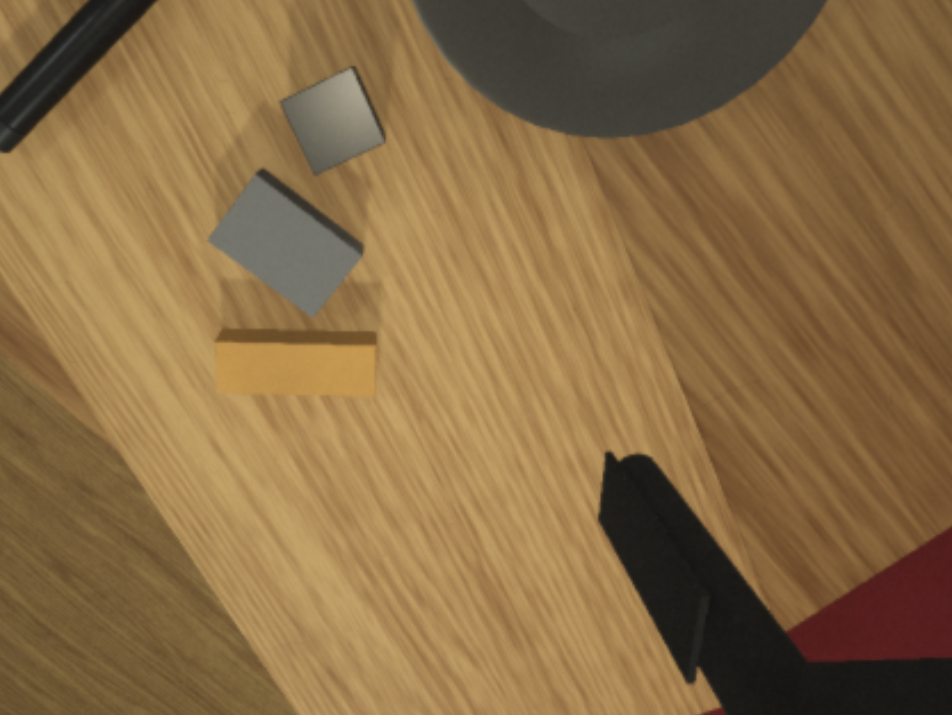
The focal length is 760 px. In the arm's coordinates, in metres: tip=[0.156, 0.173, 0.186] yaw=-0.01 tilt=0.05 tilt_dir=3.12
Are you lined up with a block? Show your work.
Block: pixel (286, 243)
Going straight down, the gripper lands at: (351, 202)
Error right in the image ~ -0.027 m
Error up in the image ~ -0.014 m
Image right, in the arm's axes = (cos(yaw), sin(yaw)) = (cos(-0.01), sin(-0.01)) = (1.000, -0.010)
Image up, in the arm's axes = (-sin(yaw), cos(yaw)) = (0.010, 1.000)
Move = error right * image right + error up * image up = -0.027 * (1.000, -0.010) + (-0.014) * (0.010, 1.000) = (-0.027, -0.014) m
New position = tip + move = (0.156, 0.173) + (-0.027, -0.014) = (0.129, 0.159) m
Length of the move = sqrt((-0.027)**2 + (-0.014)**2) = 0.030 m
Lined up (within 0.02 m)? 0.030 >= 0.02, so no
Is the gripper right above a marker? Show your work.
Marker: pixel (85, 37)
Going straight down, the gripper lands at: (351, 202)
Error right in the image ~ -0.102 m
Error up in the image ~ 0.066 m
Image right, in the arm's axes = (cos(yaw), sin(yaw)) = (cos(-0.01), sin(-0.01)) = (1.000, -0.010)
Image up, in the arm's axes = (-sin(yaw), cos(yaw)) = (0.010, 1.000)
Move = error right * image right + error up * image up = -0.102 * (1.000, -0.010) + 0.066 * (0.010, 1.000) = (-0.101, 0.067) m
New position = tip + move = (0.156, 0.173) + (-0.101, 0.067) = (0.055, 0.240) m
Length of the move = sqrt((-0.101)**2 + 0.067**2) = 0.121 m
Lined up (within 0.02 m)? 0.121 >= 0.02, so no
